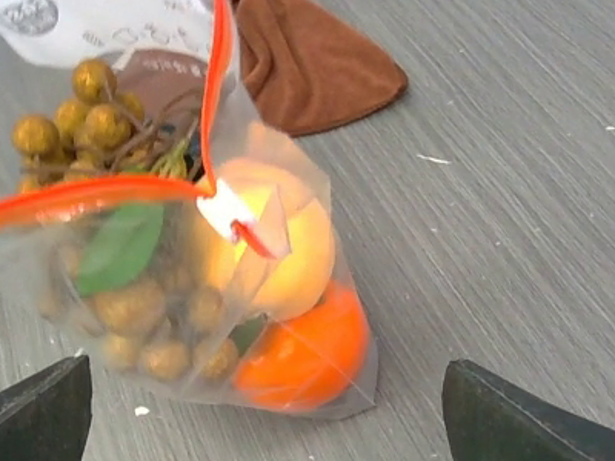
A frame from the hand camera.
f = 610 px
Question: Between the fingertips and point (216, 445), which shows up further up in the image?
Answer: The fingertips are further up in the image.

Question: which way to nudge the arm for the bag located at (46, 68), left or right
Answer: The answer is left.

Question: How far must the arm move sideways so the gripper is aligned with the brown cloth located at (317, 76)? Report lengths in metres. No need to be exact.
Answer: That's 0.04m right.

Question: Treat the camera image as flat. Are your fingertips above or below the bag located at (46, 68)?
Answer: The fingertips appear below the bag located at (46, 68) in the camera image.

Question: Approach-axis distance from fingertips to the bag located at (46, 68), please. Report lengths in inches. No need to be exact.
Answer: It's 7in.

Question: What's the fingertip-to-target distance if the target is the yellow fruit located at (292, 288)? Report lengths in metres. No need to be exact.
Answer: I estimate 0.14m.

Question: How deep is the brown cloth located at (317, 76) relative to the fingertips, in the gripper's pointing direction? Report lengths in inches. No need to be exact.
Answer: I'd say 15in.

